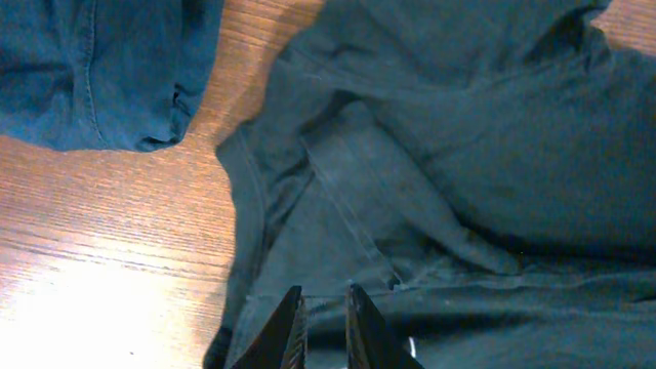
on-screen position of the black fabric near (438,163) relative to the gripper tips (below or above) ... Above
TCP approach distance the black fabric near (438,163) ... 5.4 inches
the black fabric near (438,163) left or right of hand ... Right
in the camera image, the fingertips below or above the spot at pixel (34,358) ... Above
